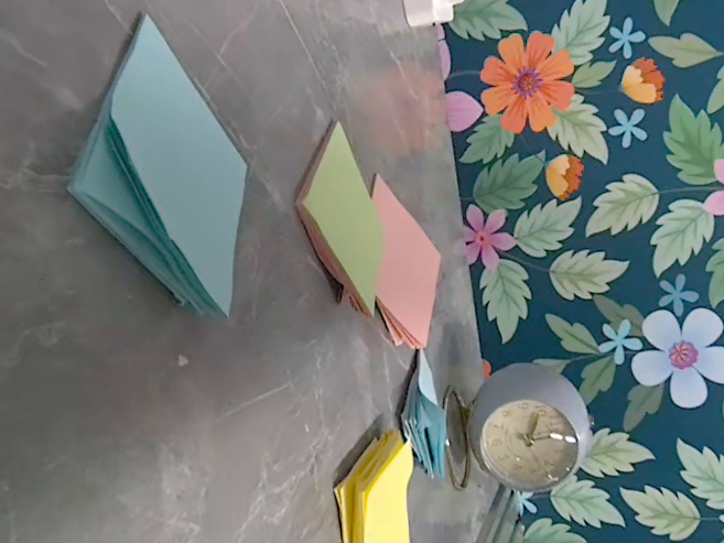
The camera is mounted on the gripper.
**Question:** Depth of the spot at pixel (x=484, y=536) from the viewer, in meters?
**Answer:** 0.62m

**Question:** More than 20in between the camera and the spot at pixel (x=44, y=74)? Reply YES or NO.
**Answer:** NO

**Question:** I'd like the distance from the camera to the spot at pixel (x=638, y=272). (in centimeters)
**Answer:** 69cm

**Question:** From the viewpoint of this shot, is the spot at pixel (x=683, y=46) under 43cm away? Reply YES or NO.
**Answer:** NO

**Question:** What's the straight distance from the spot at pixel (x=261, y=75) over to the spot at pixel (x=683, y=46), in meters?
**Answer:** 0.47m

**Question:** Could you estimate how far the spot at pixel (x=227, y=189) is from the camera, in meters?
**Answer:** 0.30m

